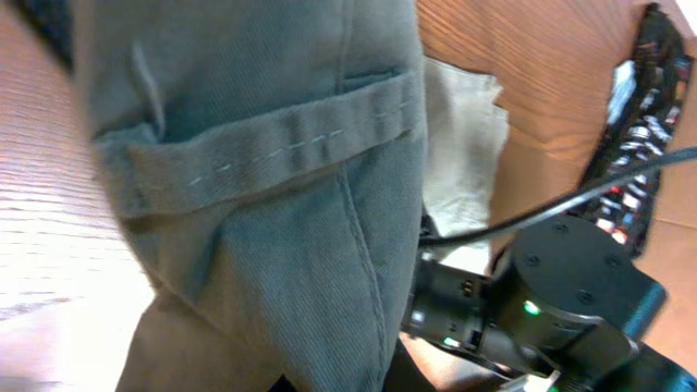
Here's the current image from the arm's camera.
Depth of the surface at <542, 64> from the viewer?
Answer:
approximately 46.1 centimetres
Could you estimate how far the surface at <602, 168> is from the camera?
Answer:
approximately 60.4 centimetres
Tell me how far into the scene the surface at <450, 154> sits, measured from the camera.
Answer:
approximately 40.1 centimetres
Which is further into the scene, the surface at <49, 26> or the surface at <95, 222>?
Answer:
the surface at <95, 222>
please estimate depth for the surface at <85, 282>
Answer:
approximately 22.9 centimetres
